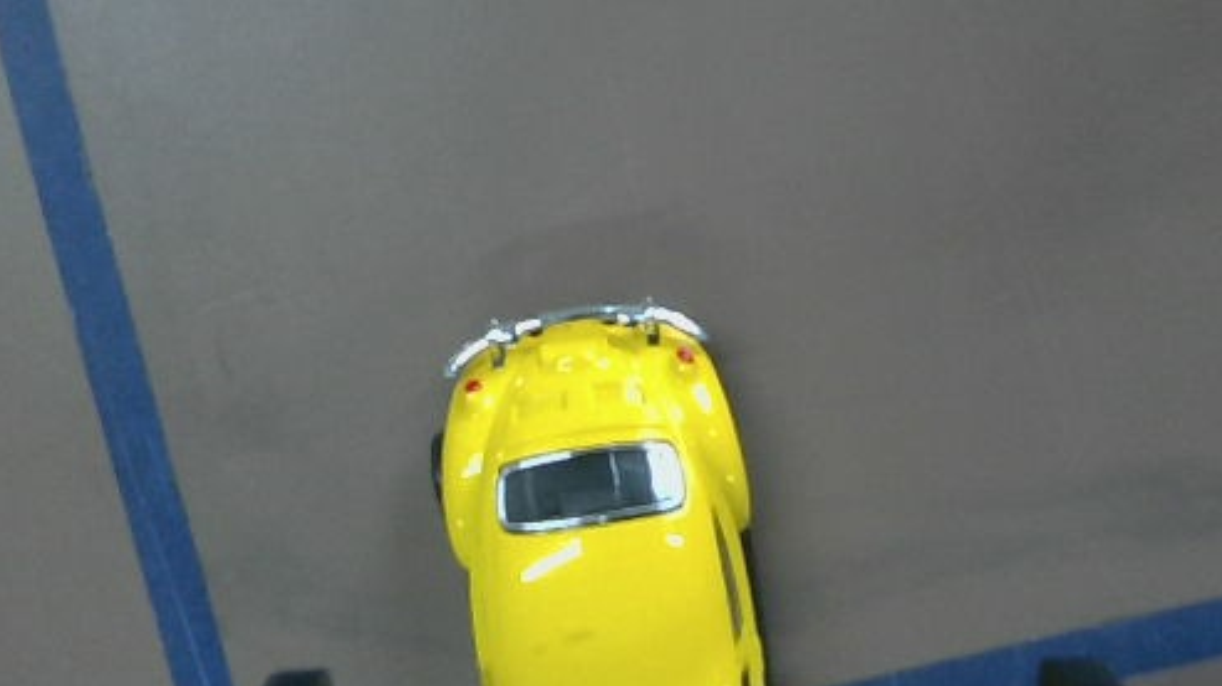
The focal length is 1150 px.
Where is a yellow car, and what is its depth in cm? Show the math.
Location: (591, 479)
Edge pixels: (473, 624), (747, 578)
Size in the image = √((747 - 473)² + (624 - 578)²) = 278 px
Actual size ≈ 4.1 cm
Depth = focal length × actual size / size in the image = 1150 × 4.1 / 278 = 17.0 cm
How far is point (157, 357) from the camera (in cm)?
19.5
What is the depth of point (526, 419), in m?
0.172
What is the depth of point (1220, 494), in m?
0.190
